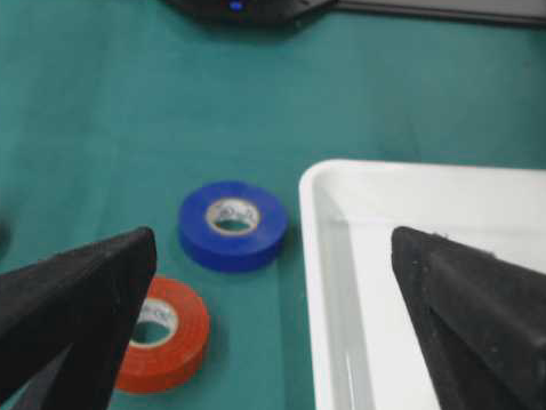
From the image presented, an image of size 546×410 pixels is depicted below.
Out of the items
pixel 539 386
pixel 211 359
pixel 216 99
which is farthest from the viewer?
pixel 216 99

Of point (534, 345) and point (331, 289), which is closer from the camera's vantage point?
point (534, 345)

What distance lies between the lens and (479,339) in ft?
0.349

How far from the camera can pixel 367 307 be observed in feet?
1.566

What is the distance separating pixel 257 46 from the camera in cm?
70.1

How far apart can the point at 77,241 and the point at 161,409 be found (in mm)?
141

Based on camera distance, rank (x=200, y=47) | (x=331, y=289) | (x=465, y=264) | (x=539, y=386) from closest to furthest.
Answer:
(x=539, y=386) → (x=465, y=264) → (x=331, y=289) → (x=200, y=47)

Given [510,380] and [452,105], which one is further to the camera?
[452,105]

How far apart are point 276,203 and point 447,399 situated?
1.279 ft

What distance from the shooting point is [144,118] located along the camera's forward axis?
0.602 metres

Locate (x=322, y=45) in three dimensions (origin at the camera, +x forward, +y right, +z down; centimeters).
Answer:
(71.5, 4.8, -15.4)

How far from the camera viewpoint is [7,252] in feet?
1.582

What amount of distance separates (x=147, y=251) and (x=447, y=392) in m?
0.064

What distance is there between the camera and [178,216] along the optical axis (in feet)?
1.620

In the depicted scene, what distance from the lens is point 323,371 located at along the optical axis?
1.289ft

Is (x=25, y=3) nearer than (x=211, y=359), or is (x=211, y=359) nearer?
(x=211, y=359)

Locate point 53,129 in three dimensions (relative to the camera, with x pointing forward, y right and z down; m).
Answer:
(0.579, -0.170, -0.058)

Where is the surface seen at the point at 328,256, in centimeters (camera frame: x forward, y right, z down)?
(49.8, 3.7, 3.5)

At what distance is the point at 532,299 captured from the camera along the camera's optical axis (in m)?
0.100

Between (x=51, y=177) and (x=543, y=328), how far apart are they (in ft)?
1.604

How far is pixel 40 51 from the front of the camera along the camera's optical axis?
0.656m

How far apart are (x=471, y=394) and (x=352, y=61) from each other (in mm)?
604

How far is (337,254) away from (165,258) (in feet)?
0.384
